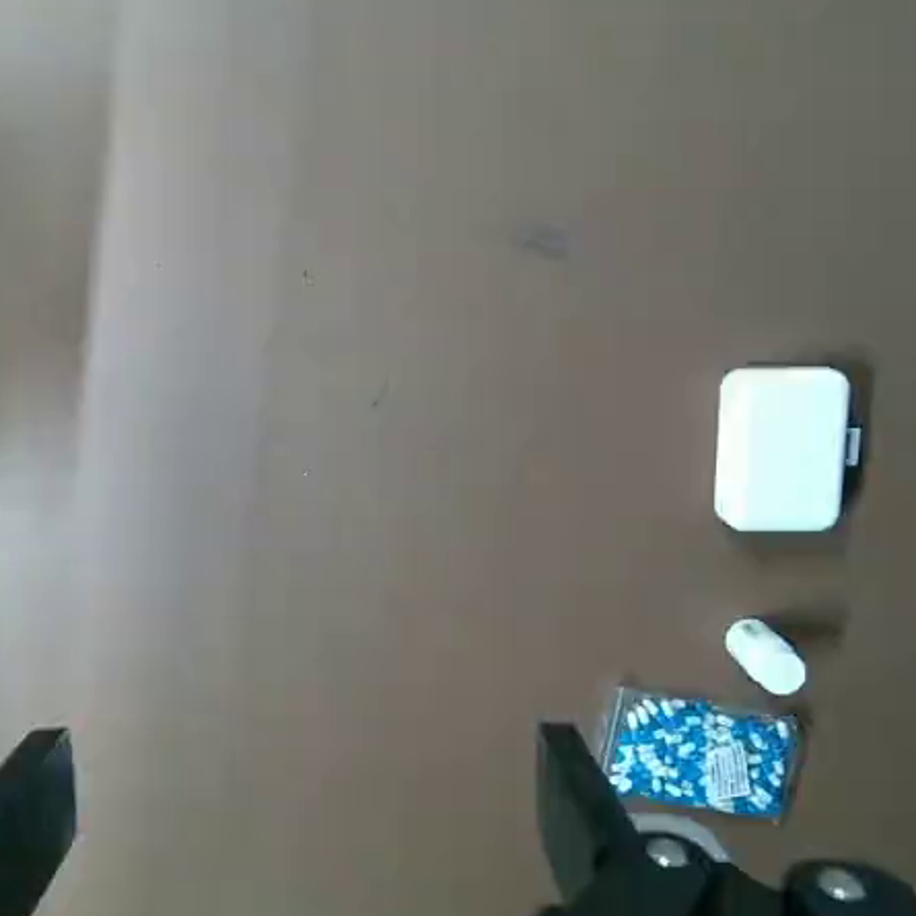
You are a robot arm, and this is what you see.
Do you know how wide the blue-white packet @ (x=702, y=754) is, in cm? About 8.5 cm.
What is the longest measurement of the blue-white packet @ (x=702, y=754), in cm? Somewhere around 14.3 cm.
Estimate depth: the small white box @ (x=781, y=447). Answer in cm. Looks like 51.7 cm.
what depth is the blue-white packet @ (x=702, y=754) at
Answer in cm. Looks like 57.9 cm.
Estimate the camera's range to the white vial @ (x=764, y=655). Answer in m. Close to 0.532 m.
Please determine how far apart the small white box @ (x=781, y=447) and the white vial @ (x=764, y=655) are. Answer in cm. Just about 14.0 cm.
